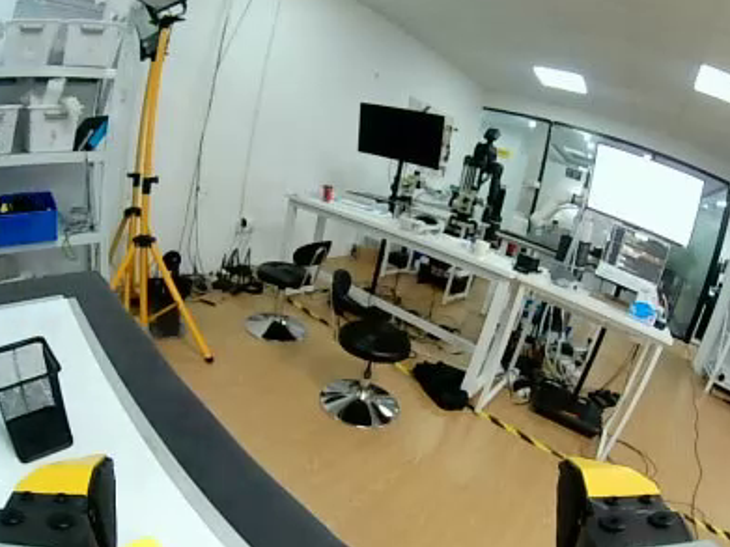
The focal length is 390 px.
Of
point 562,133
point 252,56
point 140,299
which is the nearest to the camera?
point 140,299

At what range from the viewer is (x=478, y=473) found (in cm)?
143.5

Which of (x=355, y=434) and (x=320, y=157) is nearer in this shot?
(x=355, y=434)

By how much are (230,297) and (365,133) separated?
146.1 cm

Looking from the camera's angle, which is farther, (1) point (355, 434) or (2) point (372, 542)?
(1) point (355, 434)

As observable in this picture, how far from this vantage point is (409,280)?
12.798ft

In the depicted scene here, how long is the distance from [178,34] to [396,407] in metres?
2.623

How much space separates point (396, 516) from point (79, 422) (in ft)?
3.789

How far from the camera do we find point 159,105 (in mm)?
2135

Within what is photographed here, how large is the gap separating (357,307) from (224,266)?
114.1 cm

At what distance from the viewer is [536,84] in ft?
14.335

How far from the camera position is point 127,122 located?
1.989 metres

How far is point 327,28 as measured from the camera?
296.7cm

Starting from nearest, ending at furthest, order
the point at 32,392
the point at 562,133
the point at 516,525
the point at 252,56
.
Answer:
1. the point at 32,392
2. the point at 516,525
3. the point at 252,56
4. the point at 562,133

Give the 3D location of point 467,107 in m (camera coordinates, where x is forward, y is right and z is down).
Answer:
(5.116, 1.478, -2.360)

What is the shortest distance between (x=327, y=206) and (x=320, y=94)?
143.0 centimetres

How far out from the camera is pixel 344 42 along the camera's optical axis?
3159mm

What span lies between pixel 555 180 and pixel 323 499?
526.2 centimetres

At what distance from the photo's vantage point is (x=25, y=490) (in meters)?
0.053

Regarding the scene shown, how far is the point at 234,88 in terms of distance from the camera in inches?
99.40

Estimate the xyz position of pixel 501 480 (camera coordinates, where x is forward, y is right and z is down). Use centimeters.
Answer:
(140.6, 58.3, 84.9)

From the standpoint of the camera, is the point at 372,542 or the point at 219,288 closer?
the point at 372,542

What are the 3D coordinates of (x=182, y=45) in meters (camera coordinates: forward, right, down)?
(2.098, -1.178, -1.543)
